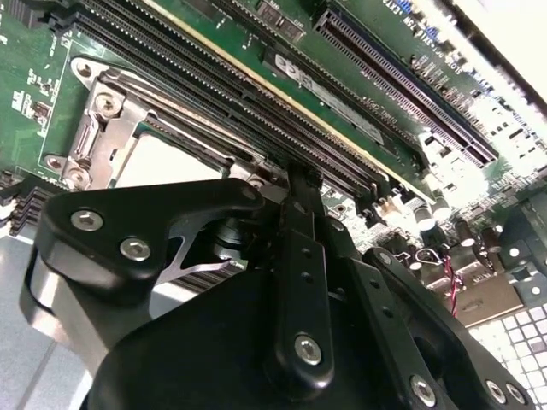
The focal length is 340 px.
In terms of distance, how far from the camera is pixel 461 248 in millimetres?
178

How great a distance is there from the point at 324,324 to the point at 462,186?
12.0 centimetres

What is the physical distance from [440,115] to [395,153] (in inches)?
0.81

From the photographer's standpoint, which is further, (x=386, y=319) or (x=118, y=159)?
(x=118, y=159)

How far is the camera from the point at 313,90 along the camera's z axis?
0.348 feet

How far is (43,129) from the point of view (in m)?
0.15

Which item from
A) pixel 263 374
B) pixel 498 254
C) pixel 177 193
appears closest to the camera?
pixel 263 374

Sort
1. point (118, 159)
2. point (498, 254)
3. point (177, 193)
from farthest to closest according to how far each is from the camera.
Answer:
point (498, 254), point (118, 159), point (177, 193)

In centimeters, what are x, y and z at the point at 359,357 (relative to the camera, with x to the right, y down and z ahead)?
(1.9, 3.4, 7.4)

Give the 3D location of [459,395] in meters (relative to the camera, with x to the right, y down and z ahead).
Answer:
(0.043, 0.045, 0.078)

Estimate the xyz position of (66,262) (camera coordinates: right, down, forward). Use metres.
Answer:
(-0.042, 0.012, 0.068)

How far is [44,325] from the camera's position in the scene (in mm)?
79

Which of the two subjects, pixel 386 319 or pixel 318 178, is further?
pixel 318 178

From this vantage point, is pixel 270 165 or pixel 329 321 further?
pixel 270 165

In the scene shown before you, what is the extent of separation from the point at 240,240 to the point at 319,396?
5.8 centimetres

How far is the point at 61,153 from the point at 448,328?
0.17m

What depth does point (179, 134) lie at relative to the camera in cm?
14.2

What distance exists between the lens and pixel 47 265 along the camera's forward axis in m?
0.07

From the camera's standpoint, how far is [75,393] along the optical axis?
0.17 metres

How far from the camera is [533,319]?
152 millimetres

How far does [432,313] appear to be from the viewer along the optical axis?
0.317 feet

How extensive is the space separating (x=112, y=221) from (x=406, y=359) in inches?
2.75

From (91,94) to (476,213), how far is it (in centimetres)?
18.1
